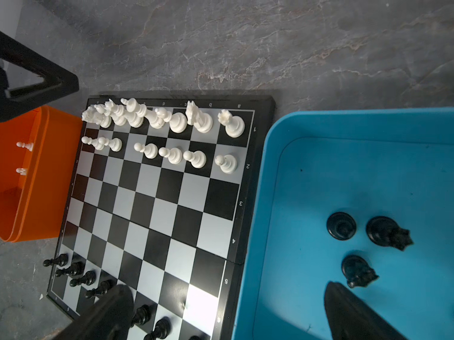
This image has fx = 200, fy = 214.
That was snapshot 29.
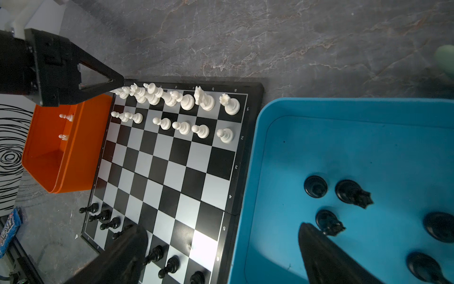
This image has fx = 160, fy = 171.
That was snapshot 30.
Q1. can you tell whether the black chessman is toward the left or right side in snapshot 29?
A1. left

